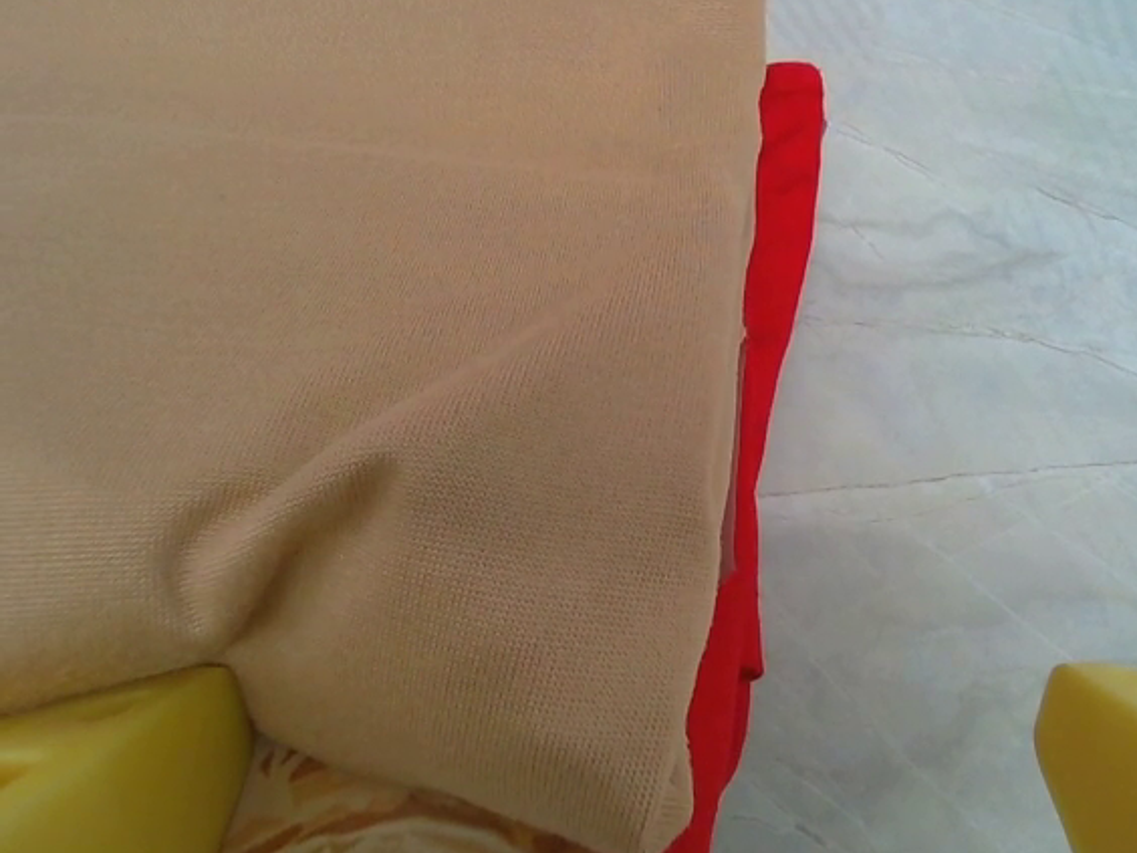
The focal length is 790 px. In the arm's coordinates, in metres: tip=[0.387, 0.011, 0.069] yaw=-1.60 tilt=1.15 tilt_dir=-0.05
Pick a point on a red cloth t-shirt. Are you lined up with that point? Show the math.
Red cloth t-shirt: pixel (779, 269)
Spot straight below the gripper: (640, 711)
Error right in the image ≈ 0.033 m
Error up in the image ≈ 0.107 m
Image right, in the arm's axes = (cos(yaw), sin(yaw)) = (cos(-1.60), sin(-1.60)) = (-0.029, -1.000)
Image up, in the arm's axes = (-sin(yaw), cos(yaw)) = (1.000, -0.029)
Move = error right × image right + error up × image up = 0.033 × (-0.029, -1.000) + 0.107 × (1.000, -0.029) = (0.106, -0.036) m
New position = tip + move = (0.387, 0.011) + (0.106, -0.036) = (0.493, -0.025) m
Distance to move = √(0.106² + (-0.036)²) = 0.112 m
Lined up (within 0.02 m)? 0.112 ≥ 0.02, so no
